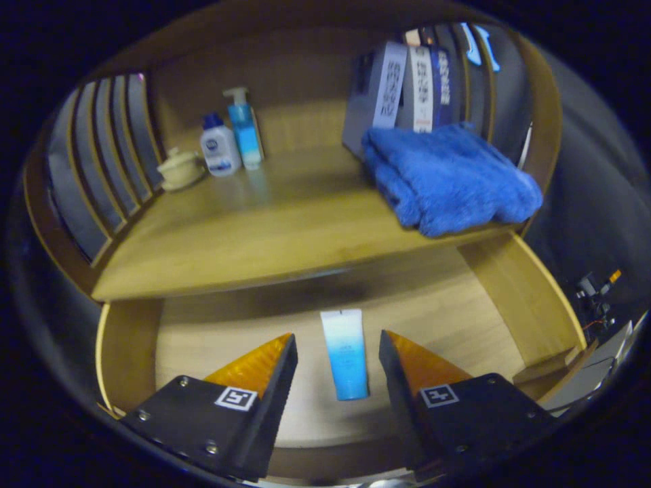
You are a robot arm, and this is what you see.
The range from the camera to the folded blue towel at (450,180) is 154 mm.
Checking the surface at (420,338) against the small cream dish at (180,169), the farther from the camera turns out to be the small cream dish at (180,169).
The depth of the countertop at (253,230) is 212 mm.
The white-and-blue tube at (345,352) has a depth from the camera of 201 mm.
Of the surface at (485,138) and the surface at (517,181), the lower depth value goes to the surface at (517,181).
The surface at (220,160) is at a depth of 337 mm.
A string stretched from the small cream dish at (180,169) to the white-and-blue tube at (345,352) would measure 415 mm.
